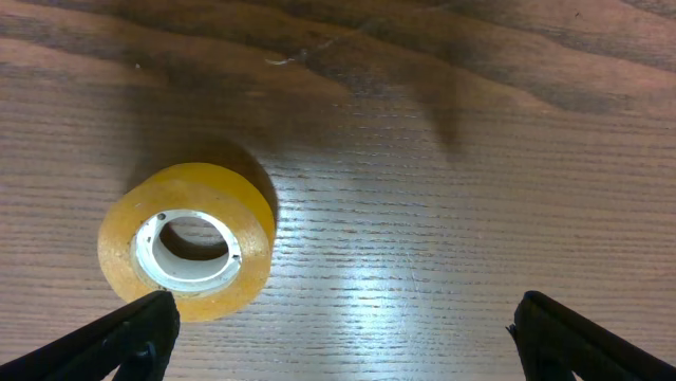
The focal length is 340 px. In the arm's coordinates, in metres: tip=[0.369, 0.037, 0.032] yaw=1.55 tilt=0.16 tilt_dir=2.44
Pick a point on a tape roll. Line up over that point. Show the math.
Tape roll: pixel (201, 191)
Spot straight below the gripper: (327, 238)
Offset right in the picture ≈ -0.041 m
Offset up in the picture ≈ 0.027 m
Picture right, in the arm's axes = (cos(yaw), sin(yaw)) = (cos(1.55), sin(1.55)) = (0.021, 1.000)
Picture up, in the arm's axes = (-sin(yaw), cos(yaw)) = (-1.000, 0.021)
Move = offset right × picture right + offset up × picture up = -0.041 × (0.021, 1.000) + 0.027 × (-1.000, 0.021) = (-0.028, -0.040) m
Goal = tip + move = (0.369, 0.037) + (-0.028, -0.040) = (0.341, -0.003) m
Distance to move = √((-0.028)² + (-0.040)²) = 0.049 m
Lined up before the move (within 0.02 m)? 0.049 ≥ 0.02, so no
